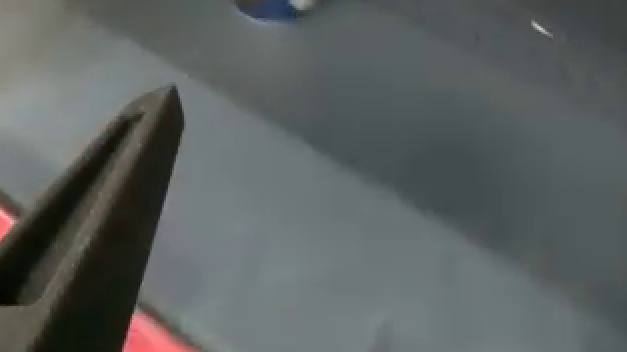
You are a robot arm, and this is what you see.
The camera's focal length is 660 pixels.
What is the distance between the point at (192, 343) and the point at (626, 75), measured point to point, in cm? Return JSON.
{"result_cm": 34}
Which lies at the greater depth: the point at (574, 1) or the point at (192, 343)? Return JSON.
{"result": "point at (574, 1)"}
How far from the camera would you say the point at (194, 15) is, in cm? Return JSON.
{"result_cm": 50}
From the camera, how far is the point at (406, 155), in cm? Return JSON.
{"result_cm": 42}
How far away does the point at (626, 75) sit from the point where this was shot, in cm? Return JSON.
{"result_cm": 44}
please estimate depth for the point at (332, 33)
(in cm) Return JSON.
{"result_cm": 48}
